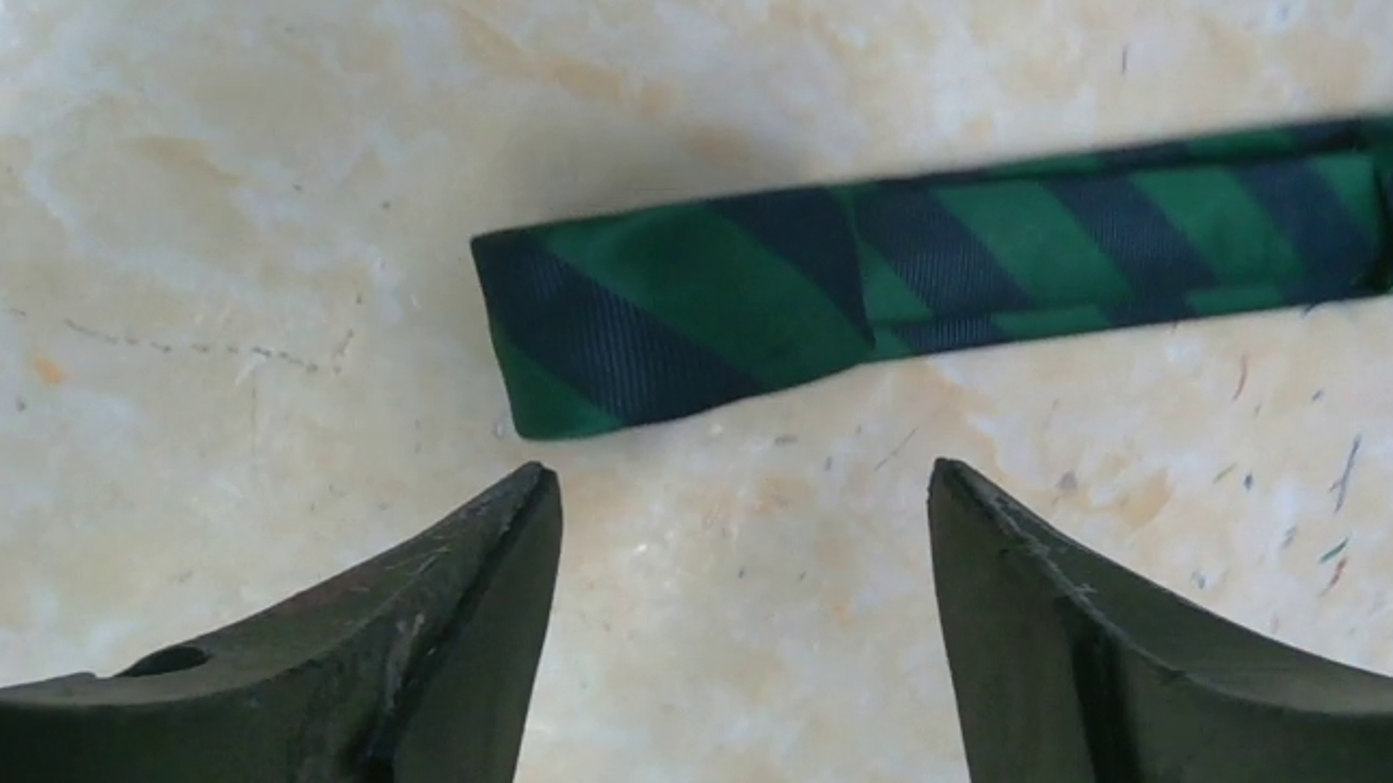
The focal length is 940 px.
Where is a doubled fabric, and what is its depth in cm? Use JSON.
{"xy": [669, 308], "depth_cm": 17.7}
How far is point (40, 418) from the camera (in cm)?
19.4
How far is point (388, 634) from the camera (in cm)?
8.2
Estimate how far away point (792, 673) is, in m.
0.250
